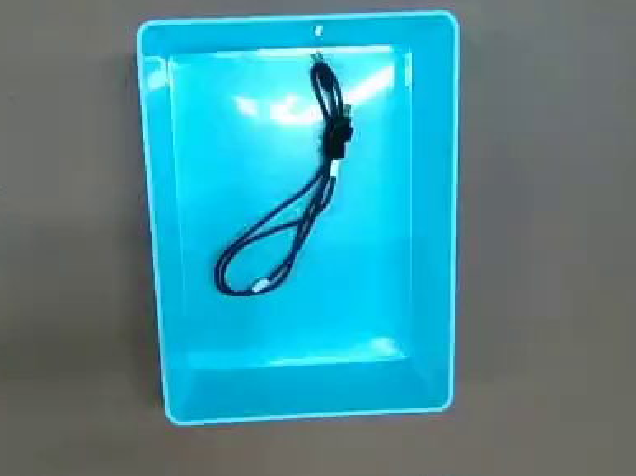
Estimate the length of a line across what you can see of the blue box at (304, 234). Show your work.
Physical size ≈ 32.2 cm
Endpoints: (297, 17), (310, 415)
Size in pixels = √((310 - 297)² + (415 - 17)²) = 398 px
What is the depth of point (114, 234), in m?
0.60
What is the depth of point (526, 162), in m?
0.60
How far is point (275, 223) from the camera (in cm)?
59.9
